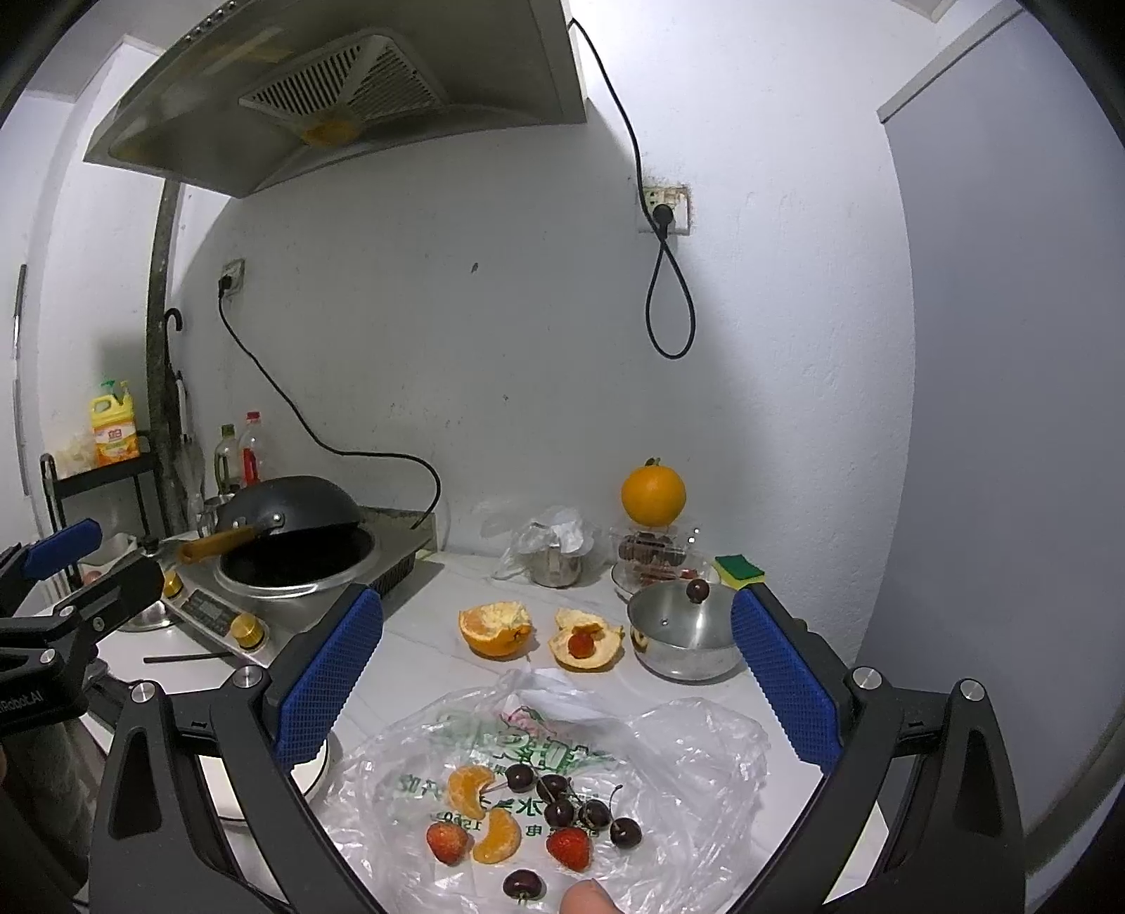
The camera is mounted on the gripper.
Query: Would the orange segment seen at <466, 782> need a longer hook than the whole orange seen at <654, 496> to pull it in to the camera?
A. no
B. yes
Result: A.
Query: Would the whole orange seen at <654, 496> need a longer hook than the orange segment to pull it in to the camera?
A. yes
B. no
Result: A.
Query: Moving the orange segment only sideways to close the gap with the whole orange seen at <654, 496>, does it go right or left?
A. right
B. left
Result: A.
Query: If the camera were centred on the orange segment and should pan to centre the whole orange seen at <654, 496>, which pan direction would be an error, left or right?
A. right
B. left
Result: B.
